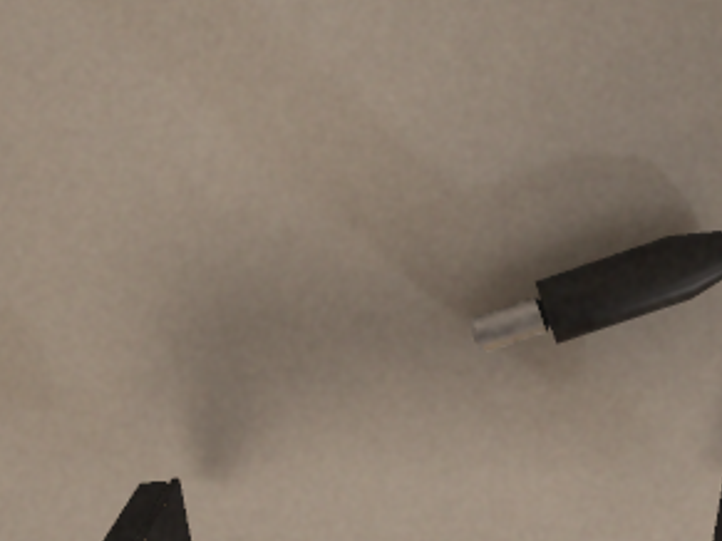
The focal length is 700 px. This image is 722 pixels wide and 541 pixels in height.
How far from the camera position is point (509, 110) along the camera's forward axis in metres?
0.09

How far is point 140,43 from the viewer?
0.10m

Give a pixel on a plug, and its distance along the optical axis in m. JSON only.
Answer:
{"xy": [611, 291], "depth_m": 0.092}

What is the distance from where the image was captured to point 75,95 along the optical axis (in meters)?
0.10

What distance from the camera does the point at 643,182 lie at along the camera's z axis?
0.313 ft

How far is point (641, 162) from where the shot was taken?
3.73 inches

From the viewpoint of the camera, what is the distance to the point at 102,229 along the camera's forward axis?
10.7 centimetres
